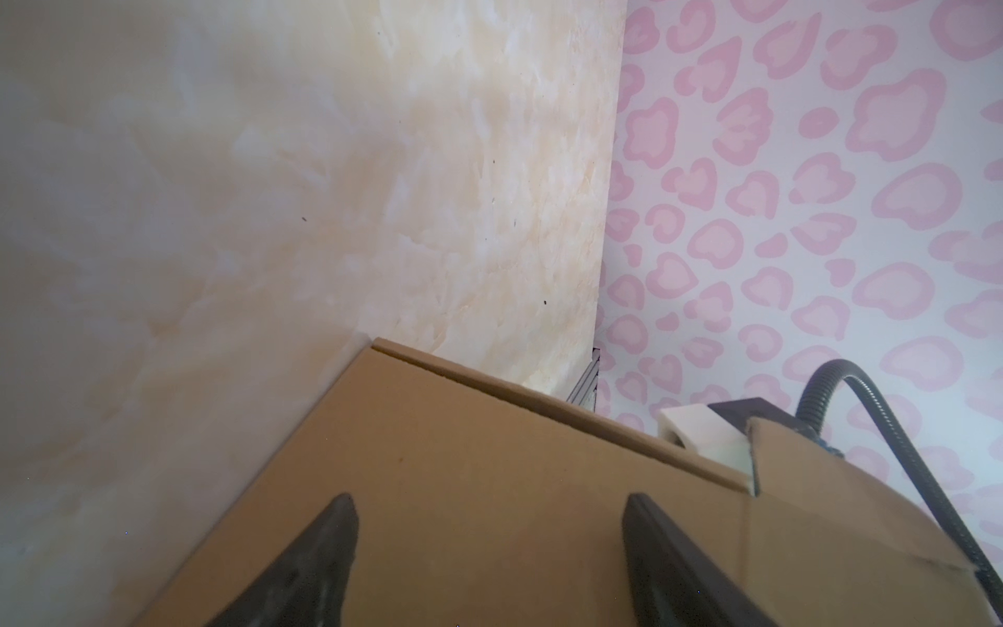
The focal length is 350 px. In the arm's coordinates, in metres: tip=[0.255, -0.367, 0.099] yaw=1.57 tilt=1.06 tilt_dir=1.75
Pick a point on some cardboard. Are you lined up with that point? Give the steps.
Cardboard: at (416, 449)
Where the gripper would land if lowered vertically: (280, 416)
Offset right in the image ≈ 0.018 m
Offset up in the image ≈ -0.006 m
Image right, in the arm's axes = (cos(yaw), sin(yaw)) = (cos(1.57), sin(1.57)) = (0.001, 1.000)
Image up, in the arm's axes = (-sin(yaw), cos(yaw)) = (-1.000, 0.001)
Move = offset right · image right + offset up · image up = 0.018 · (0.001, 1.000) + (-0.006) · (-1.000, 0.001) = (0.006, 0.018) m
New position = tip + move = (0.255, -0.367) + (0.006, 0.018) = (0.261, -0.349) m
Length of the move = √(0.006² + 0.018²) = 0.019 m
Lined up (within 0.02 m)? 0.019 < 0.02, so yes
